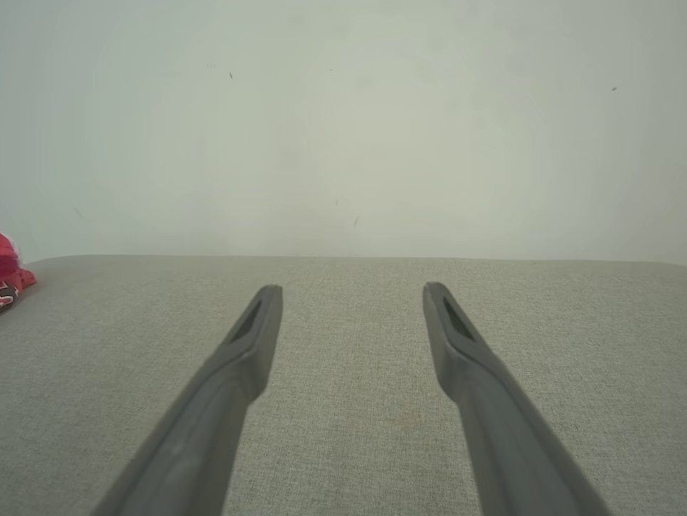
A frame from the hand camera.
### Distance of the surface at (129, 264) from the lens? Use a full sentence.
Along the camera's viewing axis, the surface at (129, 264) is 52.4 cm out.

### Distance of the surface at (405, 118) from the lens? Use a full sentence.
Along the camera's viewing axis, the surface at (405, 118) is 55.0 cm out.

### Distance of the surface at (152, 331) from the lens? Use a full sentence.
Along the camera's viewing axis, the surface at (152, 331) is 34.7 cm out.

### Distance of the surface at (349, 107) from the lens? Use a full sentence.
Along the camera's viewing axis, the surface at (349, 107) is 56.3 cm out.

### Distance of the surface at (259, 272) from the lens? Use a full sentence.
Along the camera's viewing axis, the surface at (259, 272) is 45.3 cm out.

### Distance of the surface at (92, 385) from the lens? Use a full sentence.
Along the camera's viewing axis, the surface at (92, 385) is 28.8 cm out.

